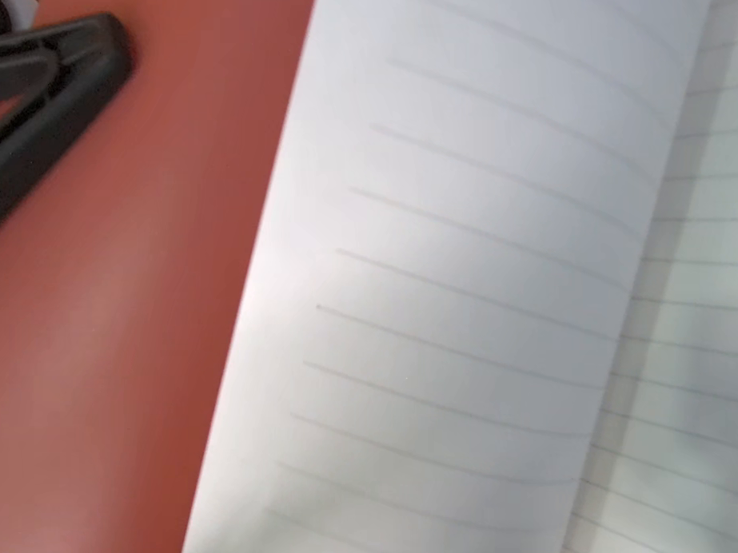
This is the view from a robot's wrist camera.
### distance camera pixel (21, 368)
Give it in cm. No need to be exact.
Approx. 10 cm

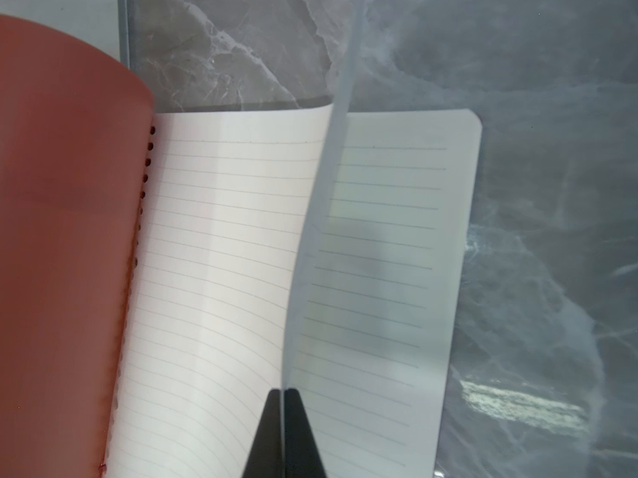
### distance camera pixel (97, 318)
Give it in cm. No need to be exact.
Approx. 15 cm

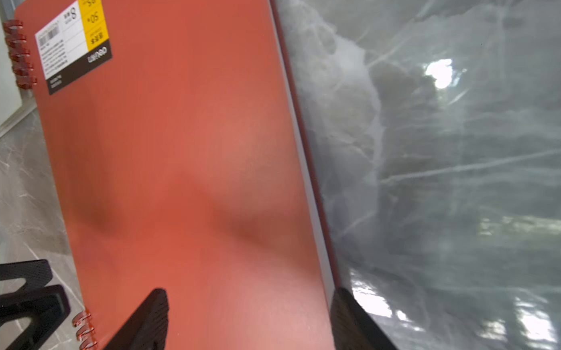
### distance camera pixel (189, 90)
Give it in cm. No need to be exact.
Approx. 13 cm

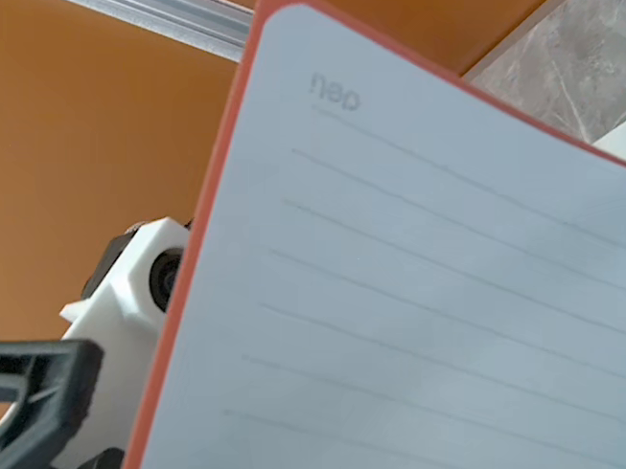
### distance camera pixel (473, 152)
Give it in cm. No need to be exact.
Approx. 12 cm

